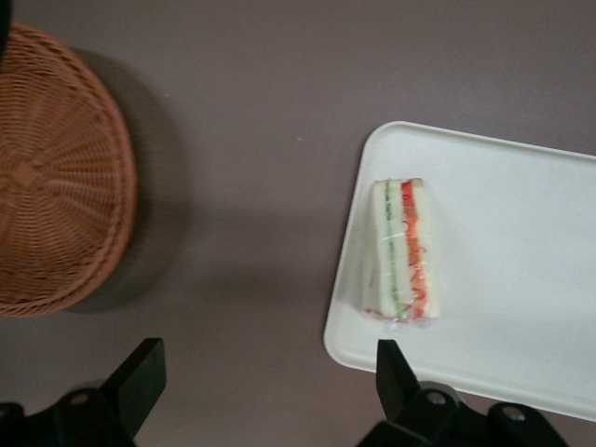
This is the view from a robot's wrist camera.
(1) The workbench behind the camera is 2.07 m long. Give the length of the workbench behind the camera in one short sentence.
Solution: The workbench is 2.07 m long.
(2) What's the camera's distance to point [494, 63], in mm? Digits only.
Solution: 345
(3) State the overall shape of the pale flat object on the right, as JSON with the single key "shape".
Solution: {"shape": "rounded rectangle"}
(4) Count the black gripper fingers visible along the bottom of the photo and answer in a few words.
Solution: Two gripper fingers
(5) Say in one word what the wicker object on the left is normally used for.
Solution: Storage
(6) Depth to point [244, 330], please. [mm] Digits only.
Solution: 417
(7) How far away does point [495, 173] sit from the point where this was shot, in mm? Digits only.
Solution: 359
(8) Work out how far the sandwich seen at [401, 250] is from the camera's viewpoint. [mm] Digits only.
Solution: 313
